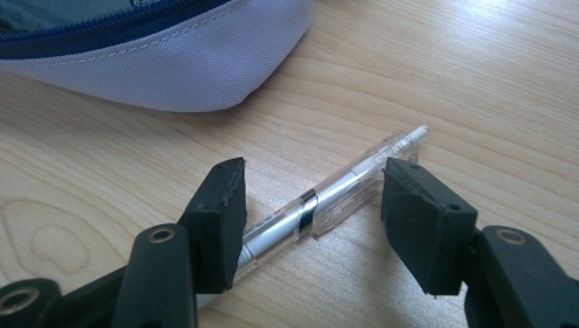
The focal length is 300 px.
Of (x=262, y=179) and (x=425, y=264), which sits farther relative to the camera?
(x=262, y=179)

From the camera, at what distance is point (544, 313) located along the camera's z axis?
0.045 meters

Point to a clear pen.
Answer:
[335, 196]

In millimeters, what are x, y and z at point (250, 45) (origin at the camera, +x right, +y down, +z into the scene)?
(-14, -44, 110)

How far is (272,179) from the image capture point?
0.378ft

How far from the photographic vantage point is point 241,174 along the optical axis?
8.6 cm

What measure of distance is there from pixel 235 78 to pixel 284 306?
8.1 centimetres

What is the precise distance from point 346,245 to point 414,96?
0.075 metres

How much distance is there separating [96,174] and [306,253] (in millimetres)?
88

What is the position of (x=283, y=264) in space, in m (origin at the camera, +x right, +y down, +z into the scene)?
(-0.002, 0.034, 0.100)

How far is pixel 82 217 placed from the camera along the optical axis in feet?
0.358

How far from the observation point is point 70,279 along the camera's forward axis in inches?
3.90

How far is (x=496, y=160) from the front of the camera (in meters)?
0.118

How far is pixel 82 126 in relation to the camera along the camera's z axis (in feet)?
0.422

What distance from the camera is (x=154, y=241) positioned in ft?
0.203

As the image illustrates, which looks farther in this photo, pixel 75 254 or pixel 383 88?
pixel 383 88

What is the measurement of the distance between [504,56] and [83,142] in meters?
0.198
